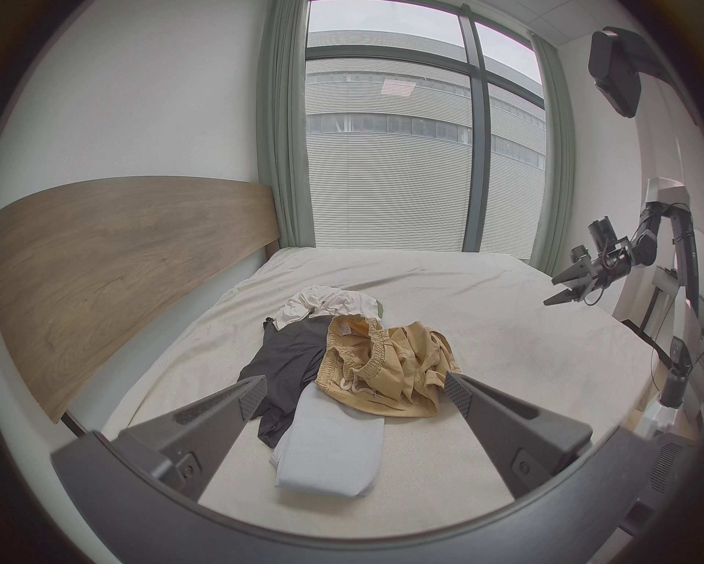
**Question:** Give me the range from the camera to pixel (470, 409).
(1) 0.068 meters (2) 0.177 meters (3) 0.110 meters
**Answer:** 1

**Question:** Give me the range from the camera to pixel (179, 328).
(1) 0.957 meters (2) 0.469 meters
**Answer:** 2

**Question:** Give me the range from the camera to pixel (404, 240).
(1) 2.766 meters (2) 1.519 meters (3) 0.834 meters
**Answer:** 2

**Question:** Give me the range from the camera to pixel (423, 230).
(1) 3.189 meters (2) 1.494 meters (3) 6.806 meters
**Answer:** 2

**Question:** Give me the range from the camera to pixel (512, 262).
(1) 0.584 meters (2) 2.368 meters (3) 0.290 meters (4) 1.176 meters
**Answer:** 4

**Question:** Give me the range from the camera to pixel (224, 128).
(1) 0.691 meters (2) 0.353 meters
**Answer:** 1

